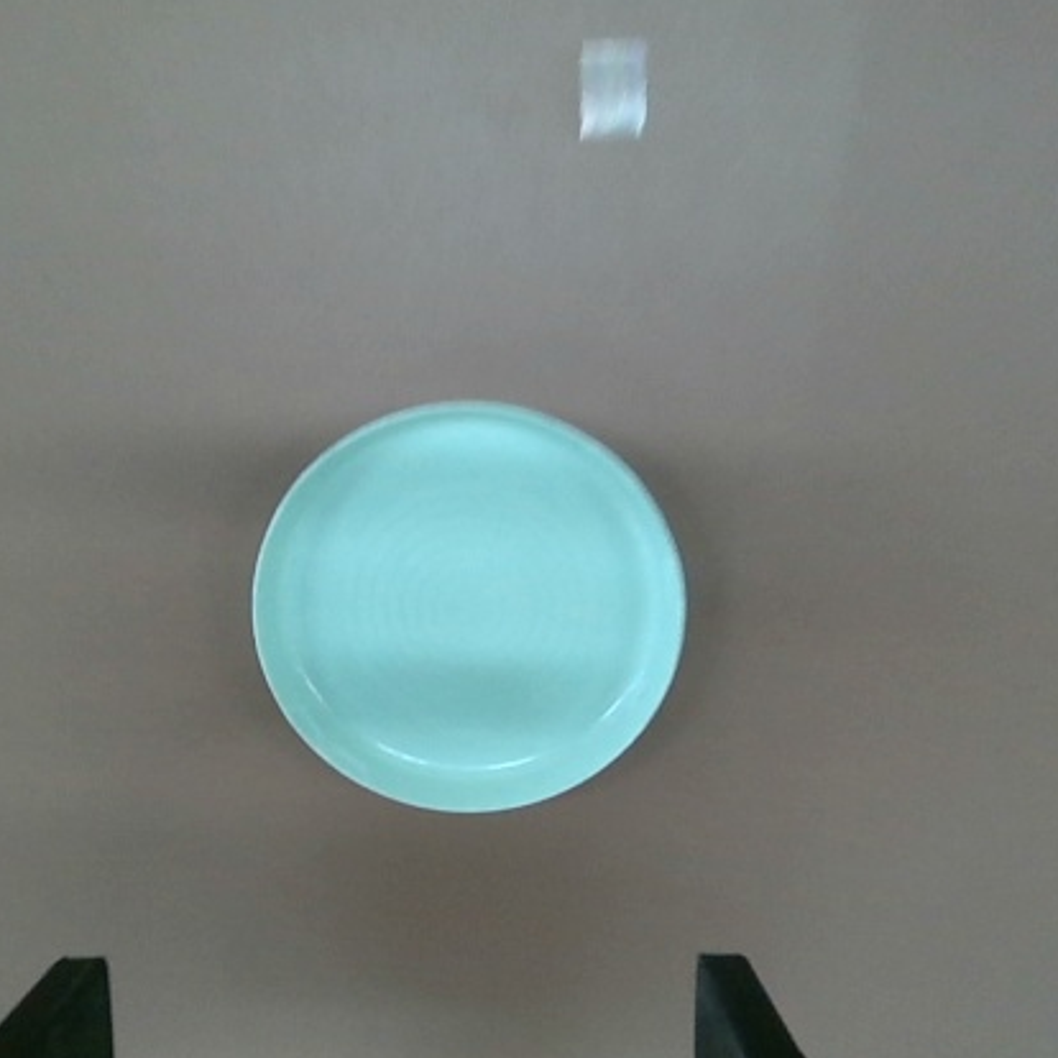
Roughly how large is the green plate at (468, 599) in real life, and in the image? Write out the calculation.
Physical size ≈ 18.4 cm
Opposite edges: (254, 606), (683, 606)
Apparent size = 683 - 254 = 429 px
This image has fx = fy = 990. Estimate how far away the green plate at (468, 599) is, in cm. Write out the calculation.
Distance = focal length × physical size / apparent size = 990 × 18.4 / 429 = 42.5 cm
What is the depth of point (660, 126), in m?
0.375
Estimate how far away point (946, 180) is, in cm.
37.9
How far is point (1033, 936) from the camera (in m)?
0.493
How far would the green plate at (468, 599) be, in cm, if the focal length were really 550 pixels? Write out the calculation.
Distance = focal length × physical size / apparent size = 550 × 18.4 / 429 = 23.6 cm
